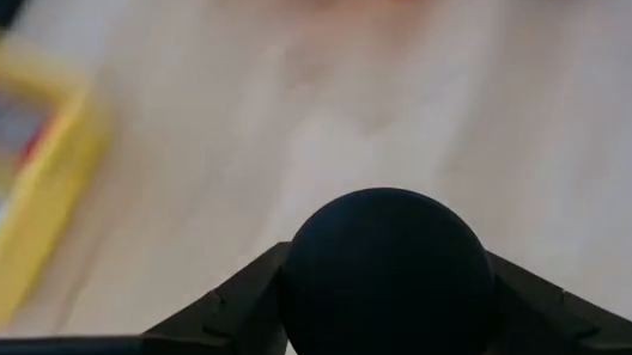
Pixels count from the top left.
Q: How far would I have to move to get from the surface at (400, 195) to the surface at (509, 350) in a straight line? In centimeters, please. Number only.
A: 3.8
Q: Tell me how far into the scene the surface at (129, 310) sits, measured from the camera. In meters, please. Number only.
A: 0.228
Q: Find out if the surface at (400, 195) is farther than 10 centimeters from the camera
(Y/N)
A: N
